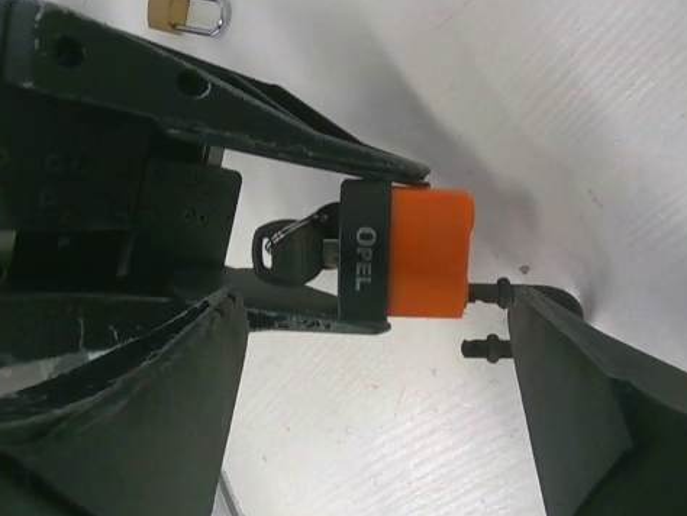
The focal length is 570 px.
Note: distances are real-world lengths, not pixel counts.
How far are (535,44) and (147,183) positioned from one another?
14.6cm

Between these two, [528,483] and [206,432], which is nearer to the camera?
[206,432]

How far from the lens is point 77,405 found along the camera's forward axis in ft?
0.24

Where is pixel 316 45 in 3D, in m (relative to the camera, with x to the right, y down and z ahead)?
(-0.013, -0.105, 0.277)

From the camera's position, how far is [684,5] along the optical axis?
16.4 cm

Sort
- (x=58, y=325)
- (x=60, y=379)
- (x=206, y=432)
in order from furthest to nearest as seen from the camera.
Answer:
1. (x=58, y=325)
2. (x=206, y=432)
3. (x=60, y=379)

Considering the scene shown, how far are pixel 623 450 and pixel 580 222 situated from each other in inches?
4.99

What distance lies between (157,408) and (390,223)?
3.85 inches

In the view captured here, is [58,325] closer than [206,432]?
No

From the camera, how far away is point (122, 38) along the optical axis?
15.1cm

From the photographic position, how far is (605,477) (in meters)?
0.09

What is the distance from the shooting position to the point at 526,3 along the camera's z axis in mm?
200

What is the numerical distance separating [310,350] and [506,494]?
116 mm

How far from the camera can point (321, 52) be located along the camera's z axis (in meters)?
0.27

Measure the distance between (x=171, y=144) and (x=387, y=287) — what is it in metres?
0.09

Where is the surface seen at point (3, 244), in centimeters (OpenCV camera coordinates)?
(-9.5, -0.4, 16.4)

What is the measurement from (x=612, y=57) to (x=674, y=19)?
2.1cm

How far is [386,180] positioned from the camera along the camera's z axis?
0.599 ft

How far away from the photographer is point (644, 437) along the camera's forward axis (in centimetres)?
7.3

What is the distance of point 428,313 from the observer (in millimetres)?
181

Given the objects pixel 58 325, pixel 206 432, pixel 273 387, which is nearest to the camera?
pixel 206 432

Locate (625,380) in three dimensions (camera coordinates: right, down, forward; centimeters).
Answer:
(4.3, 1.8, 8.3)

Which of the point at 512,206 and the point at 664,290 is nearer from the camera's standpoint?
the point at 664,290
